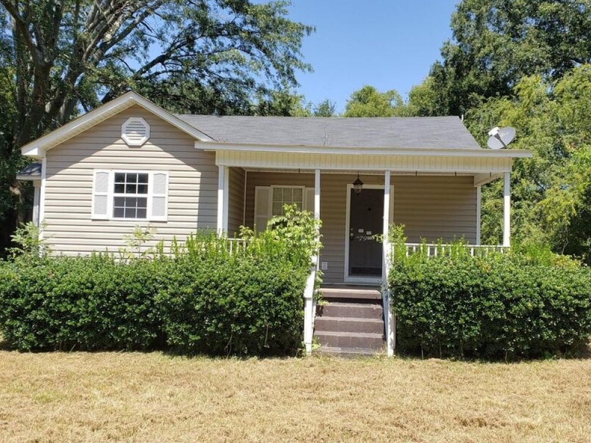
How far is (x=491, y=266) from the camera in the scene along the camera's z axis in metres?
6.62

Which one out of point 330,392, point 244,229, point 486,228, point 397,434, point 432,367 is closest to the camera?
point 397,434

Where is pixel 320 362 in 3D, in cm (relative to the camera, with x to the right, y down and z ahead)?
(36, 199, 643)

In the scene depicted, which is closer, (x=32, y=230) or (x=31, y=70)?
(x=32, y=230)

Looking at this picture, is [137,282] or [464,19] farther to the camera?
[464,19]

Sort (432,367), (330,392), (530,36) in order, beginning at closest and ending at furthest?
(330,392), (432,367), (530,36)

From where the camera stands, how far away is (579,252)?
11352 millimetres

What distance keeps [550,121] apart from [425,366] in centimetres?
1057

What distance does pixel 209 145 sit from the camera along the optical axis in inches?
332

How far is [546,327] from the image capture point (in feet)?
20.6

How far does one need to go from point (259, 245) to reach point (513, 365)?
4.12m

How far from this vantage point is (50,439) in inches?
154

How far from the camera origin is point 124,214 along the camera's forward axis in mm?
9120

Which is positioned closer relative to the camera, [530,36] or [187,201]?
[187,201]

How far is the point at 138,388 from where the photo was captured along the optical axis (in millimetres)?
5249

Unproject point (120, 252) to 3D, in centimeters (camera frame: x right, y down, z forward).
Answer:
(-301, 54, 788)

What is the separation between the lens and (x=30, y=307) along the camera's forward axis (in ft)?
22.6

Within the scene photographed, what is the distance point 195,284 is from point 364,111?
32.5m

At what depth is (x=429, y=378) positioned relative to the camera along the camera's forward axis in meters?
5.73

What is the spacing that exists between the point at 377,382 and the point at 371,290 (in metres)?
3.29

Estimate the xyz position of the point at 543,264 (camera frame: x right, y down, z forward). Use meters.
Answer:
(3.88, 0.67, 7.02)

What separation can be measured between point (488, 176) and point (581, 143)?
5.24 m

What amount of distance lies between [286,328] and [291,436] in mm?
2537
